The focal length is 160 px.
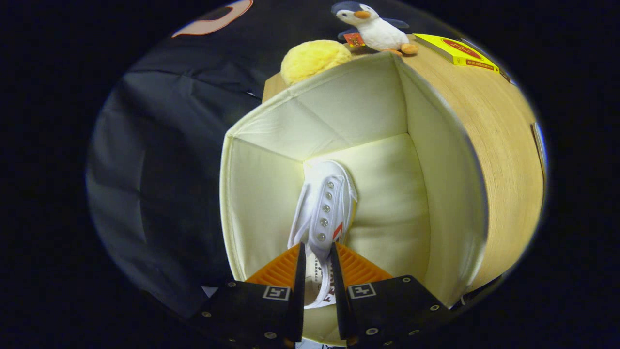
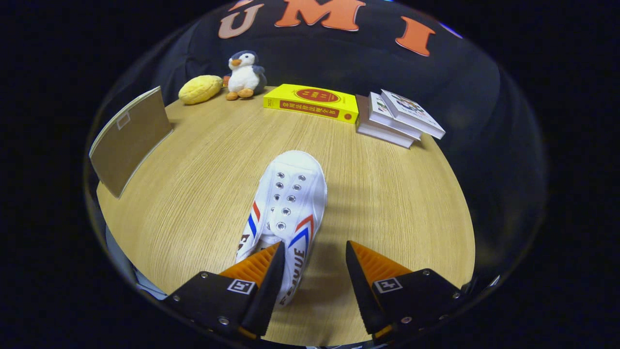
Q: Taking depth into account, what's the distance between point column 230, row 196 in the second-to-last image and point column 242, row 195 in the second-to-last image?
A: 0.014 metres
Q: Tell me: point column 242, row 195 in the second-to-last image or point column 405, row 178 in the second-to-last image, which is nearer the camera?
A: point column 242, row 195 in the second-to-last image
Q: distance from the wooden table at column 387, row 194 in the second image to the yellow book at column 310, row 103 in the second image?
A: 0.313 metres
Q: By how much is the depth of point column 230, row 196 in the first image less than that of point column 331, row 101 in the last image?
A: 0.253 metres
